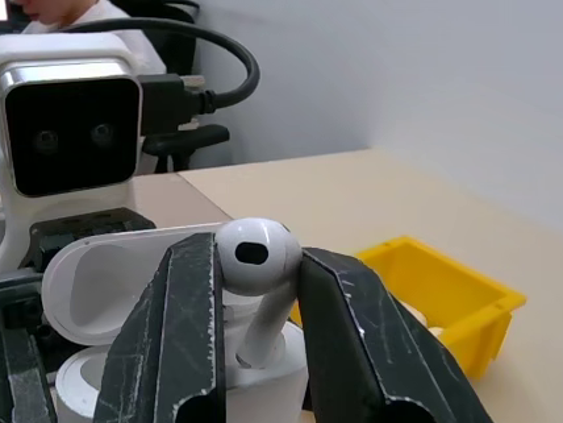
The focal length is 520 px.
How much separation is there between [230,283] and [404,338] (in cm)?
3.5

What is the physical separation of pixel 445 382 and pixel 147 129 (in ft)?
0.46

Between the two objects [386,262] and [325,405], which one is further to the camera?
[386,262]

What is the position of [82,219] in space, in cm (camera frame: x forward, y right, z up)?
(16.8, -6.6, -0.3)

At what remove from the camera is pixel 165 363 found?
60 millimetres

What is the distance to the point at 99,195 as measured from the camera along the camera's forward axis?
0.555 feet

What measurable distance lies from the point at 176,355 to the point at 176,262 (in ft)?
0.07

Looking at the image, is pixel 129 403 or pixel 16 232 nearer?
pixel 129 403

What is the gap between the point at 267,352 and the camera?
0.11m

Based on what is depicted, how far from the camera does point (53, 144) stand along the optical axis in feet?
0.49

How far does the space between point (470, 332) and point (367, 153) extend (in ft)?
2.05

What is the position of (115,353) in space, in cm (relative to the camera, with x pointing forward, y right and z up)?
(6.3, -2.1, -1.8)

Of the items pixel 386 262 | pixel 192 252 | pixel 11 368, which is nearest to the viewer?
pixel 192 252

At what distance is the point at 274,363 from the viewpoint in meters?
0.11

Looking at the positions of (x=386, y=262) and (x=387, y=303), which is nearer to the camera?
(x=387, y=303)

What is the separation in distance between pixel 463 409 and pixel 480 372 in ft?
1.35

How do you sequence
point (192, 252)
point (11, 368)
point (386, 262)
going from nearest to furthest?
point (192, 252), point (11, 368), point (386, 262)

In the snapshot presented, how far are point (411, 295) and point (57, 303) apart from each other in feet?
1.39

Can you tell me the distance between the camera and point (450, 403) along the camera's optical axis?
2.46 inches

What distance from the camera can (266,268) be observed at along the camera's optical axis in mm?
94

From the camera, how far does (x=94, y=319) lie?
12.2cm

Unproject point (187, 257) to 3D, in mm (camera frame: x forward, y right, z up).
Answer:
(82, -15, -7)

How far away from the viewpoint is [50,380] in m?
0.13
